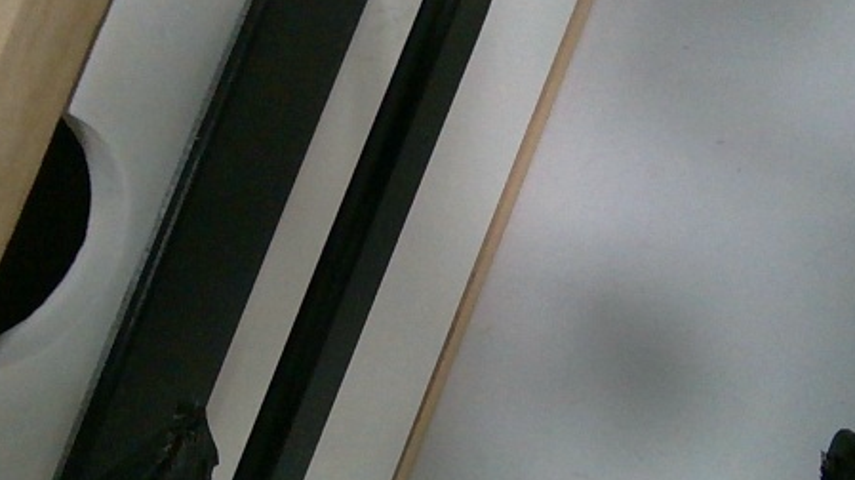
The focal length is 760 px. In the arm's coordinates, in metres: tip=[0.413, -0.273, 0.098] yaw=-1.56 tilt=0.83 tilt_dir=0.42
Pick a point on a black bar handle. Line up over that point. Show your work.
Black bar handle: pixel (398, 157)
Where the gripper would land: (657, 430)
Gap right in the image ≈ -0.021 m
Gap up in the image ≈ 0.043 m
Image right, in the arm's axes = (cos(yaw), sin(yaw)) = (cos(-1.56), sin(-1.56)) = (0.011, -1.000)
Image up, in the arm's axes = (-sin(yaw), cos(yaw)) = (1.000, 0.011)
Move = gap right · image right + gap up · image up = -0.021 · (0.011, -1.000) + 0.043 · (1.000, 0.011) = (0.043, 0.021) m
Goal = tip + move = (0.413, -0.273) + (0.043, 0.021) = (0.456, -0.252) m
Length of the move = √(0.043² + 0.021²) = 0.048 m
Lined up before the move (within 0.02 m)? 0.048 ≥ 0.02, so no
